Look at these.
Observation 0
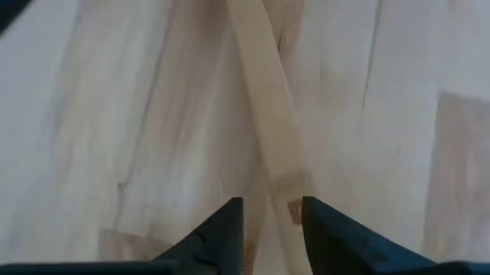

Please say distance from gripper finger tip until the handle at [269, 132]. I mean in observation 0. 5.6 cm.
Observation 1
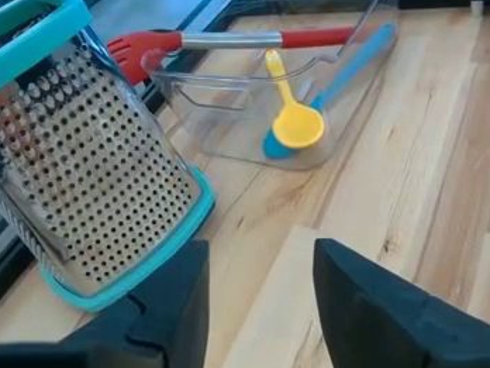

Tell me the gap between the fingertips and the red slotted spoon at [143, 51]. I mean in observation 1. 36.1 cm.
